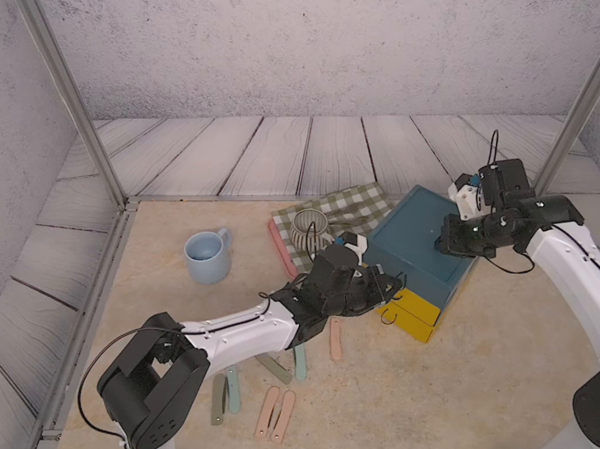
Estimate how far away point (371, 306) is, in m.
0.753
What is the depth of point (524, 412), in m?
0.856
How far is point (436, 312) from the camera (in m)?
0.843
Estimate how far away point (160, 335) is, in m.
0.491
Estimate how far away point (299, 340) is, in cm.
65.7
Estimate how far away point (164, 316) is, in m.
0.512
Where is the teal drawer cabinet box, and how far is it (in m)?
(411, 232), 0.868 m
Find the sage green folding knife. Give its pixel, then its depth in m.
(220, 381), 0.892 m
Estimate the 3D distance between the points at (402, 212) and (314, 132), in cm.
34.5
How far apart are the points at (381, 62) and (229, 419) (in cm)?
81.5
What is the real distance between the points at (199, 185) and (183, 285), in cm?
32.3
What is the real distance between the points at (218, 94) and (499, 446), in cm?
94.7
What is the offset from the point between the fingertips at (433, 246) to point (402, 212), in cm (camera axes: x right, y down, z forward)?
-4.3, -6.8, 6.6
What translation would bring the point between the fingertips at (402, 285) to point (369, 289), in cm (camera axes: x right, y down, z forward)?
-7.3, -0.3, -7.5
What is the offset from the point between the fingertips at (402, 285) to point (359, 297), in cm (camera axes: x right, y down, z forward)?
-9.2, 0.8, -8.7
